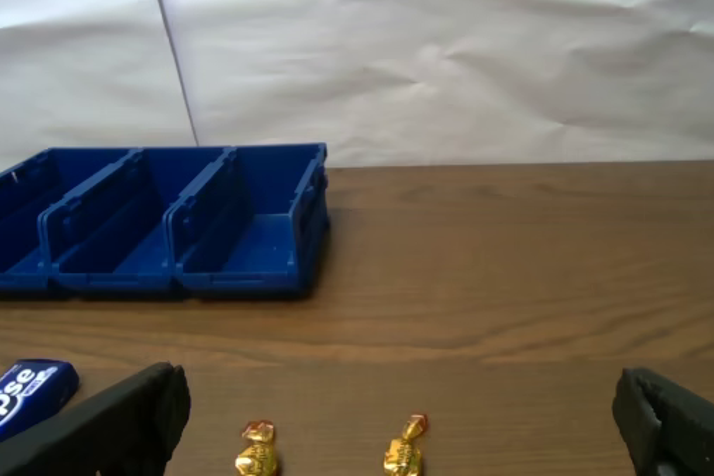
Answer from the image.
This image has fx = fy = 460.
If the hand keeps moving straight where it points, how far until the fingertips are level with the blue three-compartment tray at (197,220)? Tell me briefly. Roughly 263 mm.
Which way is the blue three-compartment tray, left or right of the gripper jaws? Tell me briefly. Left, as far as I can tell.
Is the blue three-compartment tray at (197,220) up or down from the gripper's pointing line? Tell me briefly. Move down.
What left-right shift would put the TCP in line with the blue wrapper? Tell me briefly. Approximately 228 mm left.
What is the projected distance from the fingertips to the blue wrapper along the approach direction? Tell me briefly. It's 115 mm.
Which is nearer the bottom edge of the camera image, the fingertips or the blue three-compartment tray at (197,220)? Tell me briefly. The fingertips are nearer the bottom of the camera image than the blue three-compartment tray at (197,220).
